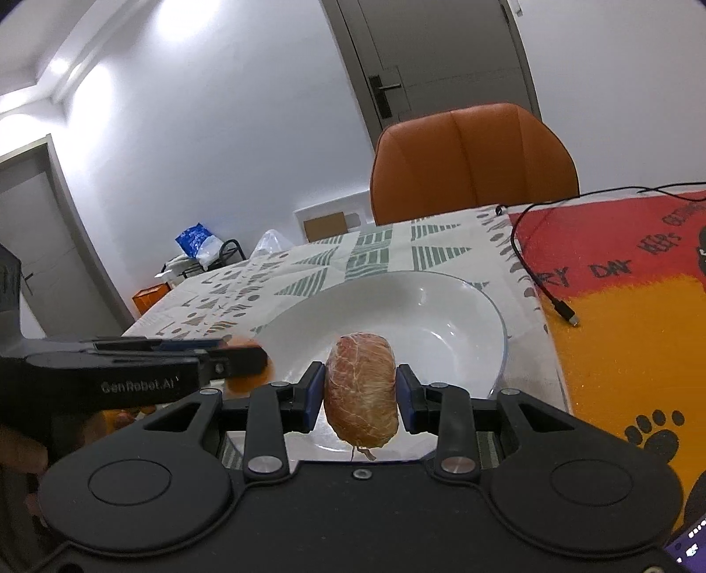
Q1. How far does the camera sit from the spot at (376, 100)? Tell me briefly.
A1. Looks like 145.6 centimetres.

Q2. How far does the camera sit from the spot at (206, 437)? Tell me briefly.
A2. Looks like 6.5 centimetres.

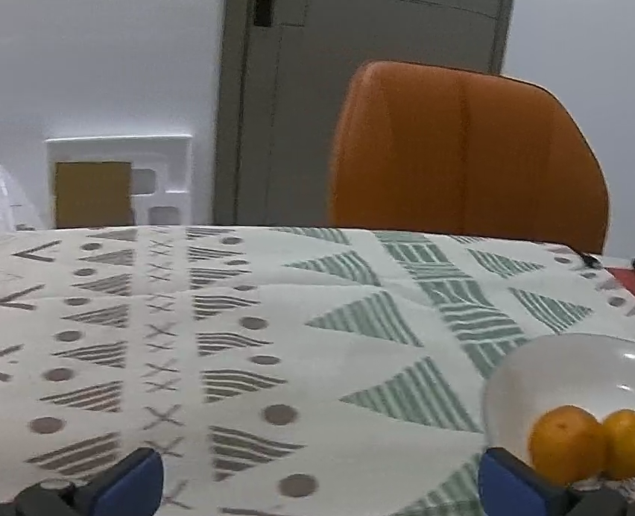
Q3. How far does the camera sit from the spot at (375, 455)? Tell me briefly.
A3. Looks like 27.3 centimetres.

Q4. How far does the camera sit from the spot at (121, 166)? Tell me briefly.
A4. Looks like 160.6 centimetres.

